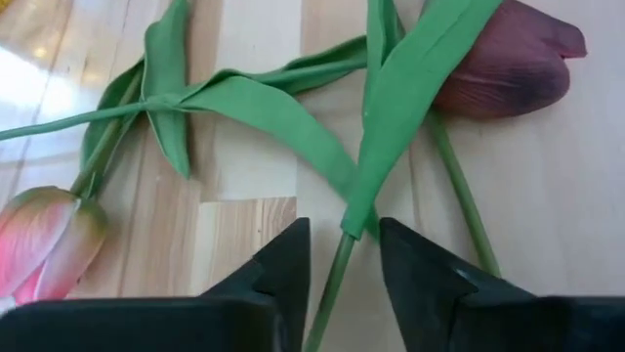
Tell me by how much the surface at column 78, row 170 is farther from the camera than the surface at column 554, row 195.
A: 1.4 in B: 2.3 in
B
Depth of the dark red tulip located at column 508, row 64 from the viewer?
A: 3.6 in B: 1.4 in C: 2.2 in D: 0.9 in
A
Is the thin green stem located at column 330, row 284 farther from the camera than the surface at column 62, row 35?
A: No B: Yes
A
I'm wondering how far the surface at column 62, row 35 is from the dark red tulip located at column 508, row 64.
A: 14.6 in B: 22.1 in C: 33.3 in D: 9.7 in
D
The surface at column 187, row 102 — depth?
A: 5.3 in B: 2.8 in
A
